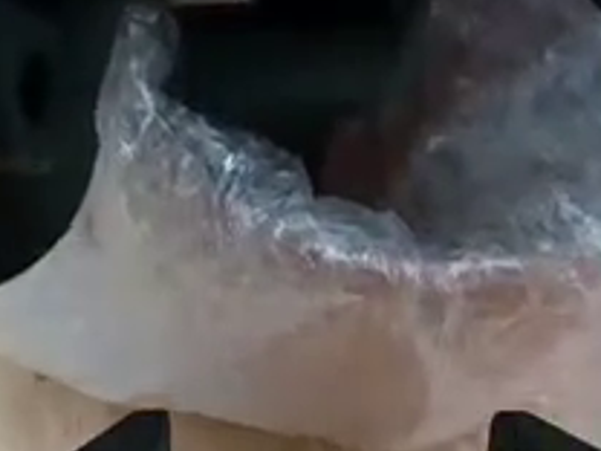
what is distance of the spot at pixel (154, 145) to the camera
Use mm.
Close to 128 millimetres.
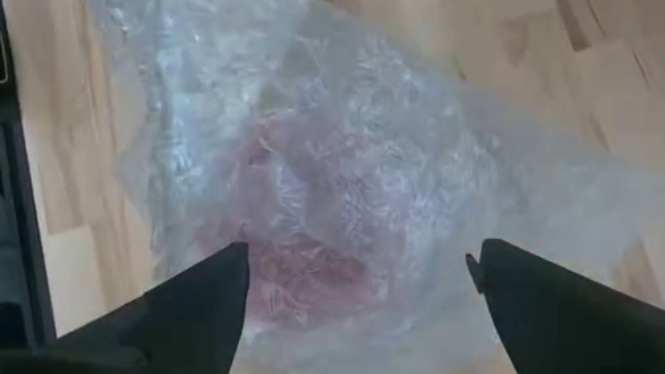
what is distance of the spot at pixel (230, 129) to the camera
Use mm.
Close to 263 millimetres.
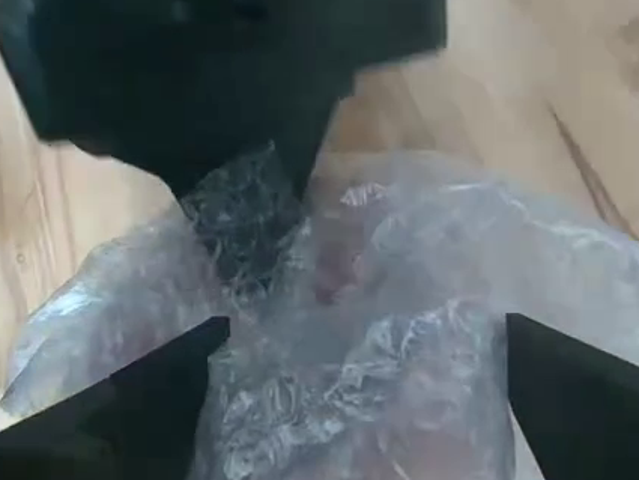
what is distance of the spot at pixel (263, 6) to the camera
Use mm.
Close to 95 millimetres.
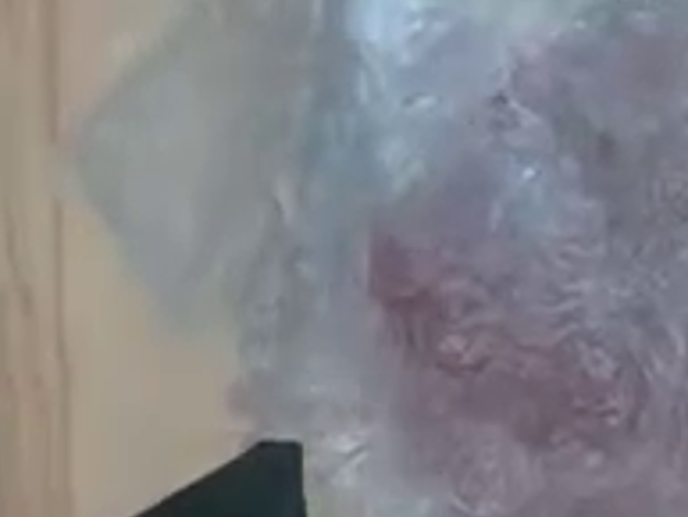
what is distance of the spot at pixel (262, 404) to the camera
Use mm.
Close to 279 millimetres.
